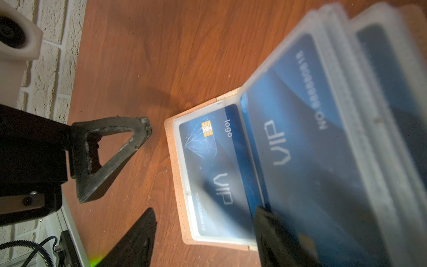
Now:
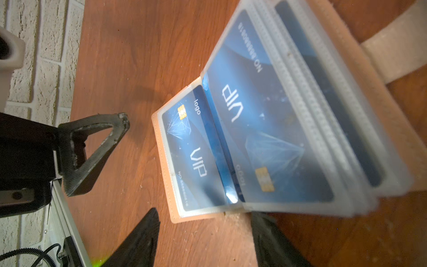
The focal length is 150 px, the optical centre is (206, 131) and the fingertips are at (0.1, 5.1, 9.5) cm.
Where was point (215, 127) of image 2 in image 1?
[251, 159]
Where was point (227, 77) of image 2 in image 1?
[273, 111]
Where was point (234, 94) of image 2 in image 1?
[280, 136]
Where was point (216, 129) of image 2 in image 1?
[251, 162]
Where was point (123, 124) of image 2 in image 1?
[146, 130]
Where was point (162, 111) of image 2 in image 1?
[180, 120]
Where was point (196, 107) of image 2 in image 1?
[227, 128]
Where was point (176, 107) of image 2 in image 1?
[200, 121]
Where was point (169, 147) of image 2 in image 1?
[185, 163]
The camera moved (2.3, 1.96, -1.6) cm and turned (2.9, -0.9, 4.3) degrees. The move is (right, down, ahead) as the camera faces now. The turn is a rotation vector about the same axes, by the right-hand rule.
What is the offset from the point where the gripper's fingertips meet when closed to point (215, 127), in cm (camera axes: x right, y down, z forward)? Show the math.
Match in image 1: (251, 159)
Lens distortion: small
Corrected for the turn = (251, 159) rotated by (-2.9, 0.9, -4.3) degrees = (256, 163)
Disparity in x = 256 - 215 = 41 px
Pixels from centre = 256 - 206 = 50 px
Depth = (focal length × move right - pixels from centre × move ahead) / disparity = (150 × 2.3 - 50 × (-1.6)) / 41 = (345 - (-80)) / 41 = 425 / 41 = 10.4 cm
Right of the camera = (x - centre x) × depth / focal length = (215 - 206) × 10.4 / 150 = 0.6 cm
Down from the camera = (y - centre y) × depth / focal length = (127 - 131) × 10.4 / 150 = -0.3 cm
From the fingertips = (right, down, depth) - fingertips = (0.6, -0.3, 10.4) - (0.1, 5.1, 9.5) = (0.5, -5.4, 0.9) cm
Between the fingers? no
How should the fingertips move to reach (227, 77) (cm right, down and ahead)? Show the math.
Match in image 1: (273, 111)
Lens distortion: small
Corrected for the turn = (273, 111) rotated by (-2.9, 0.9, -4.3) degrees = (274, 114)
Disparity in x = 274 - 227 = 47 px
Pixels from centre = 274 - 206 = 68 px
Depth = (focal length × move right - pixels from centre × move ahead) / disparity = (150 × 2.3 - 68 × (-1.6)) / 47 = (345 - (-108.8)) / 47 = 453.8 / 47 = 9.7 cm
Right of the camera ≈ 1.4 cm
Down from the camera ≈ -3.2 cm
From the fingertips = (right, down, depth) - fingertips = (1.4, -3.2, 9.7) - (0.1, 5.1, 9.5) = (1.3, -8.3, 0.2) cm
Between the fingers? no
